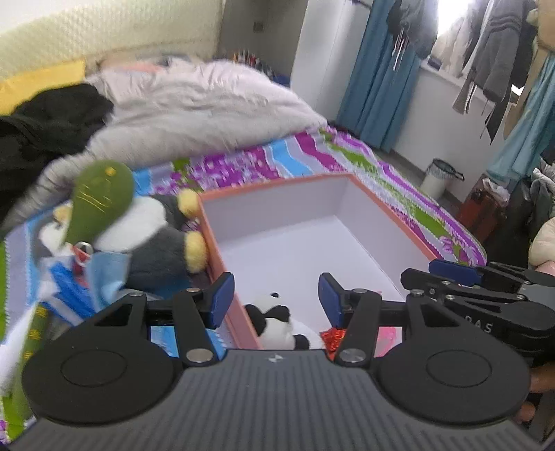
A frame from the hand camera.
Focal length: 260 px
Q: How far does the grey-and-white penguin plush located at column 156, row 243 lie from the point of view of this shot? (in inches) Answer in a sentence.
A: The distance from the camera to the grey-and-white penguin plush located at column 156, row 243 is 12.6 in.
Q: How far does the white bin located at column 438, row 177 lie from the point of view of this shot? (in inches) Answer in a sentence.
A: The distance from the camera to the white bin located at column 438, row 177 is 69.5 in.
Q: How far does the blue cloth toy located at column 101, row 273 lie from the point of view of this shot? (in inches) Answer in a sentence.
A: The distance from the camera to the blue cloth toy located at column 101, row 273 is 10.1 in.
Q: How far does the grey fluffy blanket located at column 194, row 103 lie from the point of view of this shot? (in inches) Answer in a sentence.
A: The distance from the camera to the grey fluffy blanket located at column 194, row 103 is 30.8 in.
